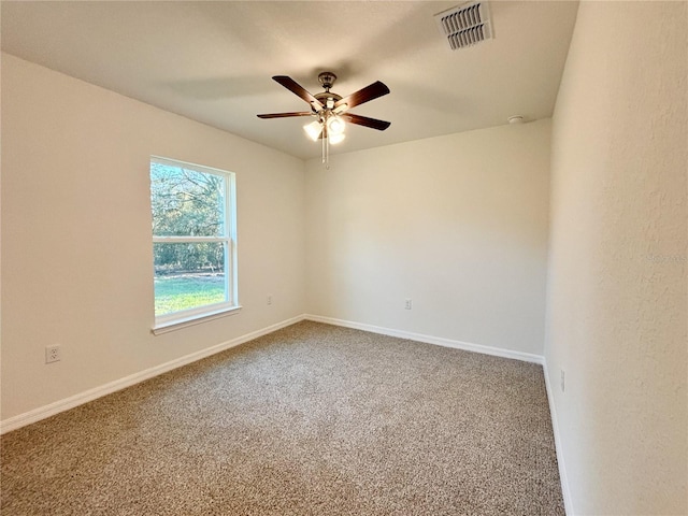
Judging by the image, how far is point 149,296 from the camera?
2.82m

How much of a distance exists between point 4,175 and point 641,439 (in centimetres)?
327

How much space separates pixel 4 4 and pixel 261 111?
1.60 m

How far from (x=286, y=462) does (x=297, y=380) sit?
3.33 ft

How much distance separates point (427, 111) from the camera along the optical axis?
9.35 feet

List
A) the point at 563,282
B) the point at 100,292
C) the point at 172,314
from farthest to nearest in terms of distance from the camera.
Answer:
the point at 172,314 → the point at 100,292 → the point at 563,282

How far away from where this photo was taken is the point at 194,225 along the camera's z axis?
10.8 feet

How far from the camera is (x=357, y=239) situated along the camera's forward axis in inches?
165

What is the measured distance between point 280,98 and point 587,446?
286 centimetres

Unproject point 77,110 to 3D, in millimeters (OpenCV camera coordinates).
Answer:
(-1992, -1107, 2312)

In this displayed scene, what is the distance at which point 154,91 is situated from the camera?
98.3 inches

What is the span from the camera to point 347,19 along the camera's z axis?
1671mm

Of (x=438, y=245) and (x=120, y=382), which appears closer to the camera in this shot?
(x=120, y=382)

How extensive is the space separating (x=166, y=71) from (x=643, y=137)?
267 centimetres

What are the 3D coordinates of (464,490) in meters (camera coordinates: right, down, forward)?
(0.62, 1.18, 1.57)

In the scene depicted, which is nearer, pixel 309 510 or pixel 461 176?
pixel 309 510

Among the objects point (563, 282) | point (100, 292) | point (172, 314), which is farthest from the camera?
point (172, 314)

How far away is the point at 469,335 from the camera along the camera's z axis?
11.5 ft

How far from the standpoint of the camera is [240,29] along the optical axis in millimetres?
1764

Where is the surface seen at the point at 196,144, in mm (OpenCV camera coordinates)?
(-1497, -1149, 3129)

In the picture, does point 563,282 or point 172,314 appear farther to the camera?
point 172,314

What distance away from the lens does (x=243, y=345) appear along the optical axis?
3.63 meters

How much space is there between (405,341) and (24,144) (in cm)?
380
